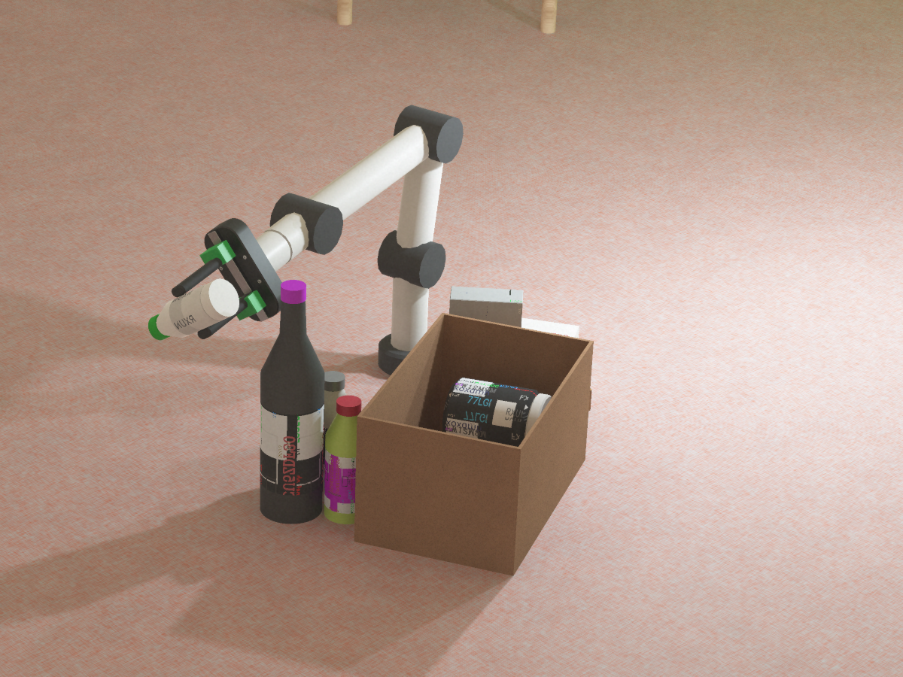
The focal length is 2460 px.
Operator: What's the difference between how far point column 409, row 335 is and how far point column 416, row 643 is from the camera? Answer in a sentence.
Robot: I'd say 56 cm.
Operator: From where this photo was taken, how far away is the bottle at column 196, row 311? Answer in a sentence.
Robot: I'd estimate 286 cm.
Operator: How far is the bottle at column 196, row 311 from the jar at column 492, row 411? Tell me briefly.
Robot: About 41 cm.
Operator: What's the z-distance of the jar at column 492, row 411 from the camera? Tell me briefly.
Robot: 303 cm from the camera.
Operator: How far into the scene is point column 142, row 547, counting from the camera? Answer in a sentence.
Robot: The depth is 291 cm.
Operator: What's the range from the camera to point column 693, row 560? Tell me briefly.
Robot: Maybe 293 cm.
